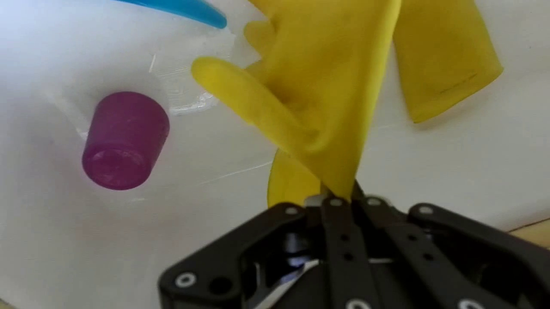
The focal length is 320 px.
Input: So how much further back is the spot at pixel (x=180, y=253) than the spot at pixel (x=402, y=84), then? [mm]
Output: 73 mm.
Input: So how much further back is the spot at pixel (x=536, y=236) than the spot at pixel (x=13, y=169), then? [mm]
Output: 65 mm.
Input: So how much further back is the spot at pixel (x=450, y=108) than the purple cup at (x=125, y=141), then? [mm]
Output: 125 mm.
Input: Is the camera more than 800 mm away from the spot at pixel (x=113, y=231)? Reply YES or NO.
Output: NO.
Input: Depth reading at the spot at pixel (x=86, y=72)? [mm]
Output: 307 mm.
